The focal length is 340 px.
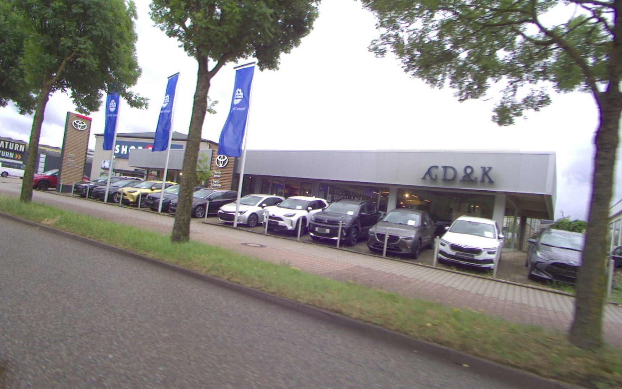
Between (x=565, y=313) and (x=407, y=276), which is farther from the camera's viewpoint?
(x=407, y=276)

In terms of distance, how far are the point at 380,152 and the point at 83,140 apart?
71.6 feet

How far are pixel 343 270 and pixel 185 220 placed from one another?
377 centimetres

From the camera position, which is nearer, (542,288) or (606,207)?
(606,207)

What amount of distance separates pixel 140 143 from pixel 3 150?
25.4 meters

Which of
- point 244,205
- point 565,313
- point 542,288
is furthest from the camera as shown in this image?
point 244,205

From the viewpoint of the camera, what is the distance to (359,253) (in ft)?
37.4

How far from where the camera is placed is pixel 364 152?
17469mm

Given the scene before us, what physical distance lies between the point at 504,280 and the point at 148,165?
92.9 ft

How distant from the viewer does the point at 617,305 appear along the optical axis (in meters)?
7.92

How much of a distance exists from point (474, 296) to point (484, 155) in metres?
8.71

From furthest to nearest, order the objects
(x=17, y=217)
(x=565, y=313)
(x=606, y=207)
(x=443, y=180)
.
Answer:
(x=443, y=180), (x=17, y=217), (x=565, y=313), (x=606, y=207)

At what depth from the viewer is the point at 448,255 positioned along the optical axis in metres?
10.6

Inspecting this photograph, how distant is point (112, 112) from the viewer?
20.4 m

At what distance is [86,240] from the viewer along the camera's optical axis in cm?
780

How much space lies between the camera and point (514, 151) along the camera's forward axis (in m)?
13.6

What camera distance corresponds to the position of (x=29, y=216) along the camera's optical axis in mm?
9748

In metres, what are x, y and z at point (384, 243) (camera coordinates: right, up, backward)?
(2.47, -1.62, -11.53)

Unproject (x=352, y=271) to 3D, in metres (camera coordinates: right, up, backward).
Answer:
(0.99, -1.78, -8.18)

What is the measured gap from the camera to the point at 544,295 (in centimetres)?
833

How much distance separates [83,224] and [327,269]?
6389 millimetres

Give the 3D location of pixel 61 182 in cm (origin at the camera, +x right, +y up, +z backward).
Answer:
(-1632, 75, -2232)

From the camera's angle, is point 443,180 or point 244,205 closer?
point 443,180
